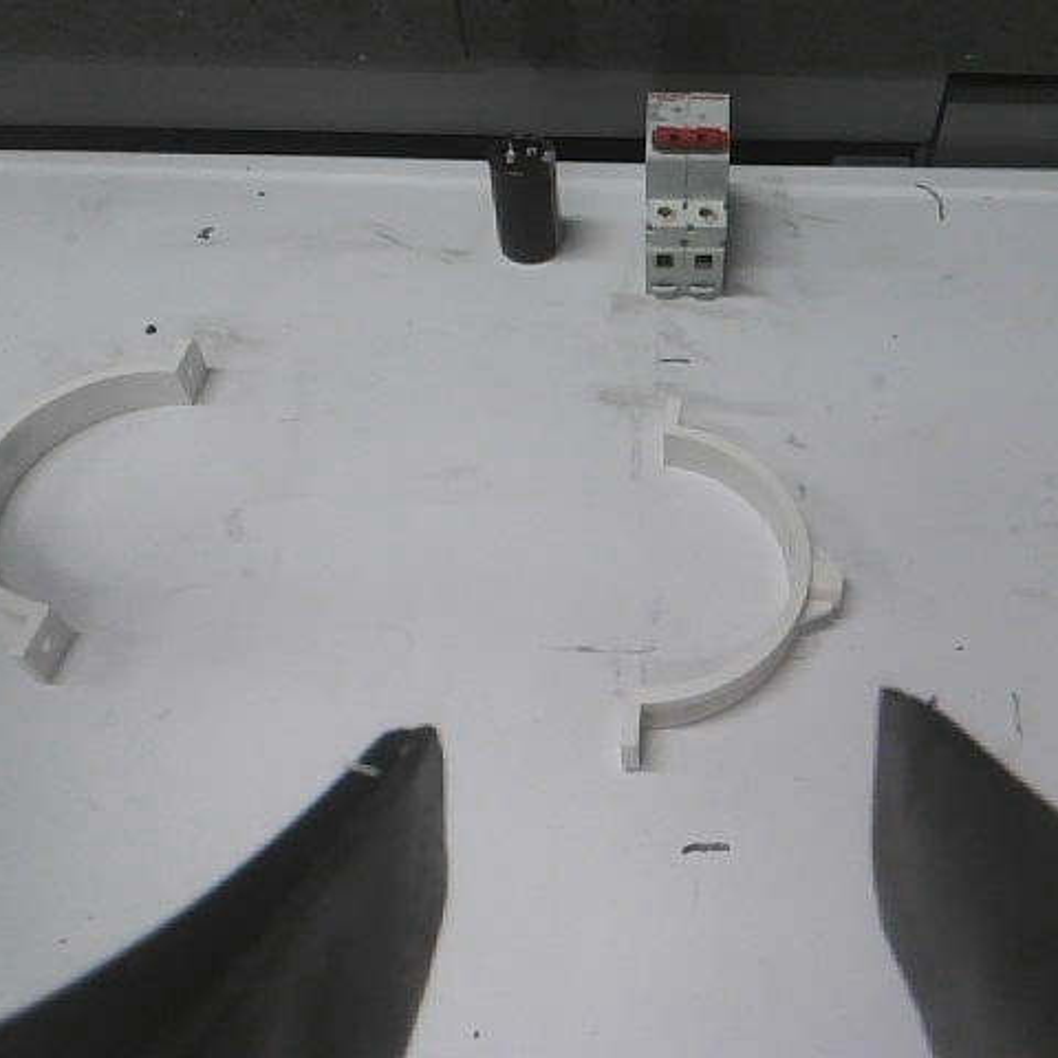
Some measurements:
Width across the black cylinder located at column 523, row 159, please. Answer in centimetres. 2.7 cm
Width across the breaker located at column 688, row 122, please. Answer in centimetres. 3.4 cm
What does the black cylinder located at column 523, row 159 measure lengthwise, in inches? 2.2 in
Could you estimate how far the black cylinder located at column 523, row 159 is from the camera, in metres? 0.474 m
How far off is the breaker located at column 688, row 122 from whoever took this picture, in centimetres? 45.9 cm
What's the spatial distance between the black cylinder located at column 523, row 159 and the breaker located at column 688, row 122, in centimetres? 7.4 cm
